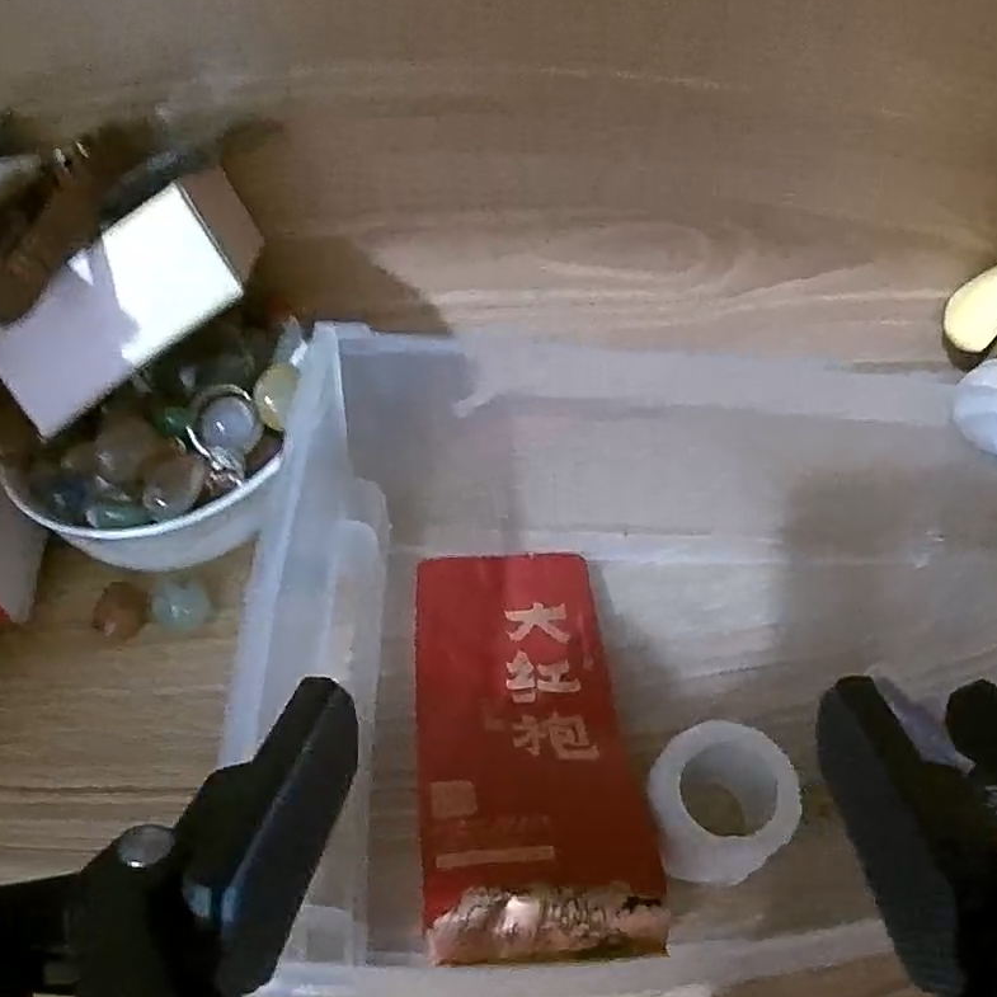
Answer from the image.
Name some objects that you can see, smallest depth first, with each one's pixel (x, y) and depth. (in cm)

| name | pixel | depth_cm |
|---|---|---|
| red tea packet | [539, 840] | 16.6 |
| white tape roll | [737, 758] | 19.0 |
| white bowl | [208, 532] | 19.4 |

